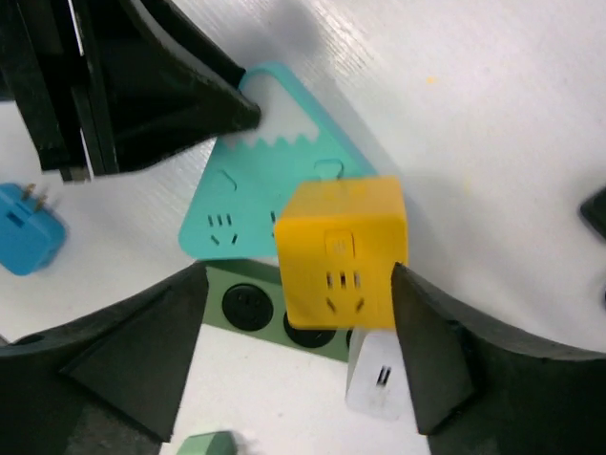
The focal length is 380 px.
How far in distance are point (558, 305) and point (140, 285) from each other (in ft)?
1.027

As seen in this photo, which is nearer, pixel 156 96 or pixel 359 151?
pixel 156 96

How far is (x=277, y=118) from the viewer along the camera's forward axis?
0.680 feet

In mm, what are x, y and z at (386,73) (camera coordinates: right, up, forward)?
(53, 97, 233)

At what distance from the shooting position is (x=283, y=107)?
20.5 cm

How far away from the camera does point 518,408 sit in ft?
0.190

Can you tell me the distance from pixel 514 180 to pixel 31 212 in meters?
0.348

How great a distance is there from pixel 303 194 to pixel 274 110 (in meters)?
0.050

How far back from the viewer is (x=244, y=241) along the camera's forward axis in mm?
242

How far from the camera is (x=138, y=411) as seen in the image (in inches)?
3.65

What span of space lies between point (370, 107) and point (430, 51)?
4.8 cm

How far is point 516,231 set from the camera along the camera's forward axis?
0.245 m

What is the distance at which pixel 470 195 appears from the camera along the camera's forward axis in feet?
0.802

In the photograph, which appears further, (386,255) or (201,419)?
(201,419)

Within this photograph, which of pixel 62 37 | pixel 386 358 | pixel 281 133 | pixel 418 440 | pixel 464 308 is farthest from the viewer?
pixel 418 440

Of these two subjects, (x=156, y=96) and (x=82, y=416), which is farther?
(x=156, y=96)

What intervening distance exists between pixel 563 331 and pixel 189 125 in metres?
0.279

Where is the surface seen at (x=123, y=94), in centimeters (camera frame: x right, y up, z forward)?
(-7.1, 5.3, 14.9)

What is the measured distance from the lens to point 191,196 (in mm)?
277

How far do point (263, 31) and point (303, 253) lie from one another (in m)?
0.155

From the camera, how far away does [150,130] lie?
0.555 ft

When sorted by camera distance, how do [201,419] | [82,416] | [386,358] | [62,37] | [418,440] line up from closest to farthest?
1. [82,416]
2. [62,37]
3. [386,358]
4. [418,440]
5. [201,419]

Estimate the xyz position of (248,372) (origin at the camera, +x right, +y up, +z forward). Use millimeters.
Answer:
(-45, -120, 311)
